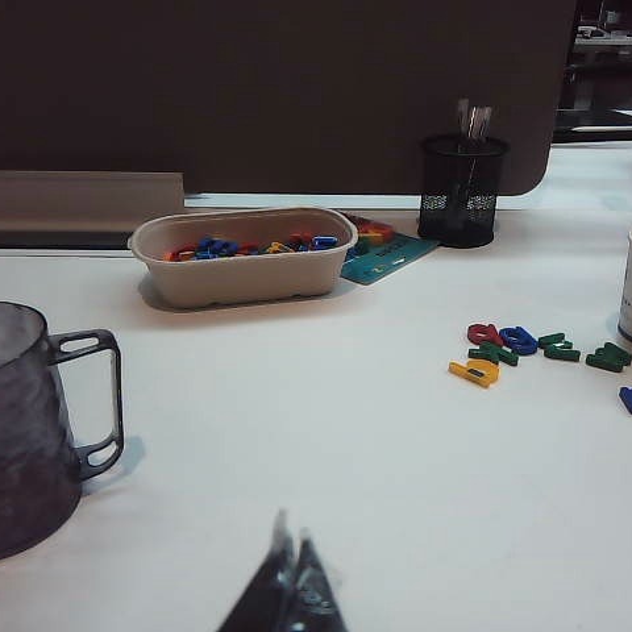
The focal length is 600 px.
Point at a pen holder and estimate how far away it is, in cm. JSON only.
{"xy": [461, 165], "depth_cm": 59.1}
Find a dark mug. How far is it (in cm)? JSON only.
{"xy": [4, 470], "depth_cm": 25.9}
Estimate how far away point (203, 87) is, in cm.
64.8
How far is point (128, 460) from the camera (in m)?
0.335
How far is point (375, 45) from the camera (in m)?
0.630
